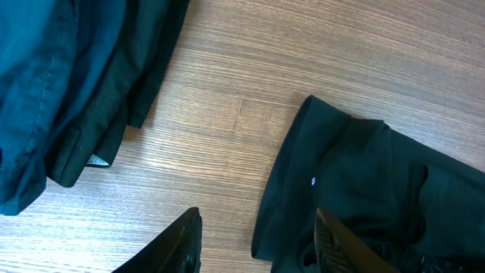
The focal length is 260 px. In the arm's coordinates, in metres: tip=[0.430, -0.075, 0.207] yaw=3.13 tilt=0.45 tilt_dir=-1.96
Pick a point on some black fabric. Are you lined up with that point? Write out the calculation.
Black fabric: at (425, 207)
Where the gripper would land: (227, 147)
Gap right in the picture ~ 0.256 m
Gap up in the picture ~ -0.079 m
Picture right, in the arm's axes = (cos(yaw), sin(yaw)) = (cos(3.13), sin(3.13)) = (-1.000, 0.012)
Picture up, in the arm's axes = (-sin(yaw), cos(yaw)) = (-0.012, -1.000)
Move = gap right * picture right + gap up * picture up = 0.256 * (-1.000, 0.012) + (-0.079) * (-0.012, -1.000) = (-0.255, 0.082) m
Goal = tip + move = (0.430, -0.075) + (-0.255, 0.082) = (0.175, 0.007) m
Distance to move = sqrt((-0.255)**2 + 0.082**2) = 0.268 m
Lined up (within 0.02 m)? 0.268 >= 0.02, so no
